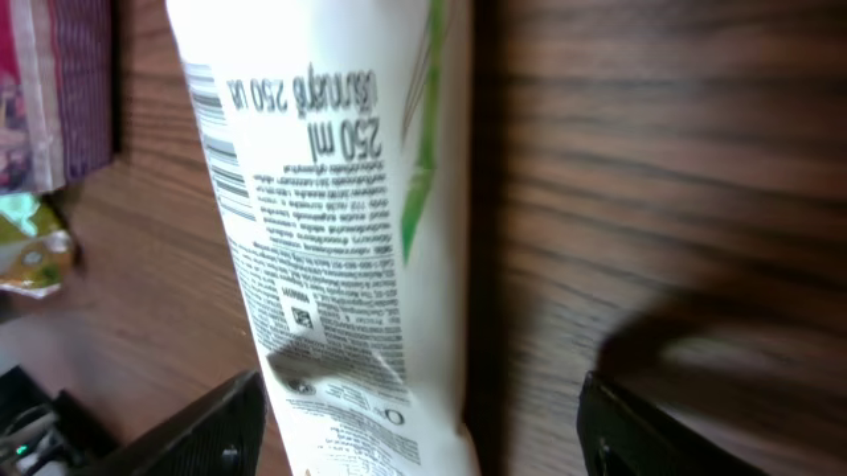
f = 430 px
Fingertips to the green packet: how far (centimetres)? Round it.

30 centimetres

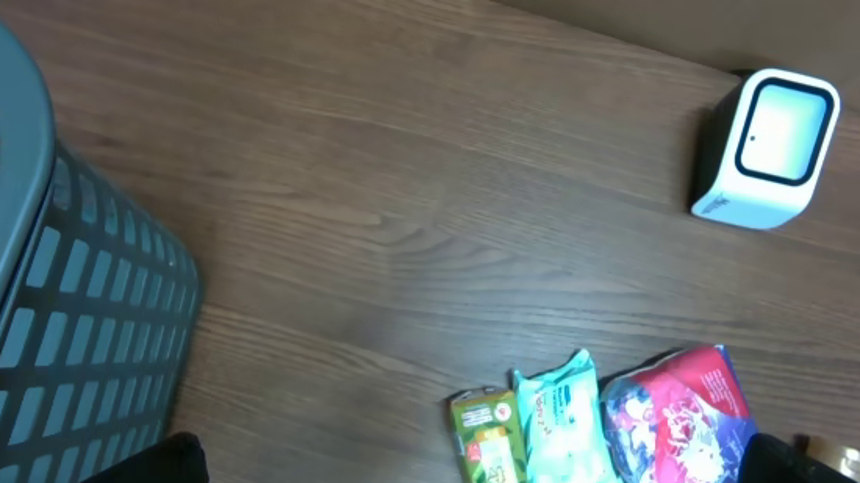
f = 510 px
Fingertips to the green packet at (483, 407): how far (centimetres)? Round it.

33 centimetres

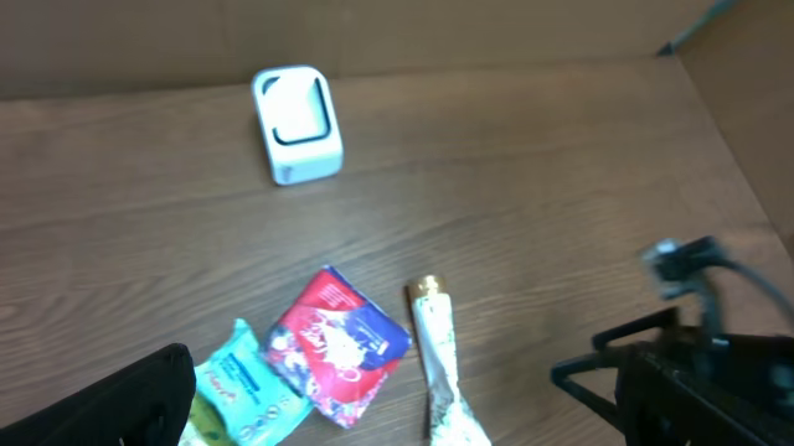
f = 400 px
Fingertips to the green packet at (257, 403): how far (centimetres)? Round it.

39 centimetres

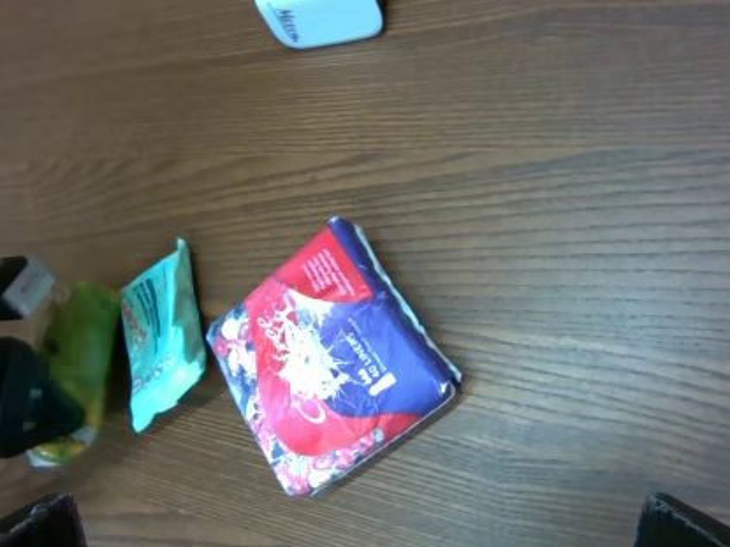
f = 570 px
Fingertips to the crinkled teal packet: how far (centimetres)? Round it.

38 centimetres

